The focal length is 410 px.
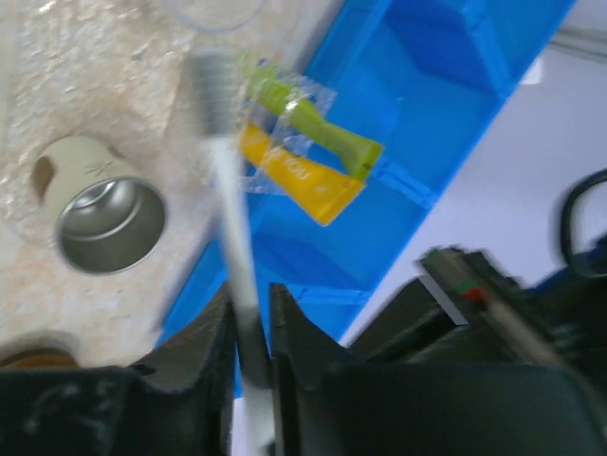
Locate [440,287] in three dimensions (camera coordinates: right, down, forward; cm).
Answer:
(4.7, 2.0, 14.5)

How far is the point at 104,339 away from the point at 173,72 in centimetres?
29.3

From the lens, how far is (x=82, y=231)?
0.30 metres

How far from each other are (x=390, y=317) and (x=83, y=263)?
21.8 cm

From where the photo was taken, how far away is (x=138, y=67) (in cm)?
30.2

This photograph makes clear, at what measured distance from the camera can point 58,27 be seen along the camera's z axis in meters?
0.25

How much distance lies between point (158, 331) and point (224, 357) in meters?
0.45

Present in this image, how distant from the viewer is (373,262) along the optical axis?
564mm

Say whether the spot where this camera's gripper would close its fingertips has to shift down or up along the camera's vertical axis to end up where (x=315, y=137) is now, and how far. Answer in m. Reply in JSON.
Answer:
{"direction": "up", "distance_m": 0.093}

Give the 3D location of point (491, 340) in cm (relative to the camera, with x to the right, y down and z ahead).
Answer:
(5.6, 3.4, 12.7)

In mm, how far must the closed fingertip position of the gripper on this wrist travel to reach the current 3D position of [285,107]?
213

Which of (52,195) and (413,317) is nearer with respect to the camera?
(413,317)

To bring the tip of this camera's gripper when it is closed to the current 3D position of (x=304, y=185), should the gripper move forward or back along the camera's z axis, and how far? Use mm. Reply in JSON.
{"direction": "forward", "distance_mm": 177}

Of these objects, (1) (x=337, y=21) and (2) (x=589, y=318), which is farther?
(1) (x=337, y=21)

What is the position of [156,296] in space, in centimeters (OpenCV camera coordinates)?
(-16.7, 7.8, 44.9)

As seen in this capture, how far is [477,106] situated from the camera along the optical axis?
1.707ft

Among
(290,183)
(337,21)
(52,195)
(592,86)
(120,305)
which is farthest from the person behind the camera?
(592,86)

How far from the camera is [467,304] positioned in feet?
0.44

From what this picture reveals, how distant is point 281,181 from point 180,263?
0.591 feet

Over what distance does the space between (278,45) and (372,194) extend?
0.26m

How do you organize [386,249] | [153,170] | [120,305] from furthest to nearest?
[386,249]
[120,305]
[153,170]

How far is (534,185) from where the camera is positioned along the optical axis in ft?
2.35

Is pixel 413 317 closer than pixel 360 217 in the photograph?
Yes

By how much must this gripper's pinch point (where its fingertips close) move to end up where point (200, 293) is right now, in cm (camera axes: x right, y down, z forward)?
(-9.4, 4.8, 28.5)

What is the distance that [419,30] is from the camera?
43.7 cm

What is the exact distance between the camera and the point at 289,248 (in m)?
0.52

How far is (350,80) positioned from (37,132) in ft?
1.07
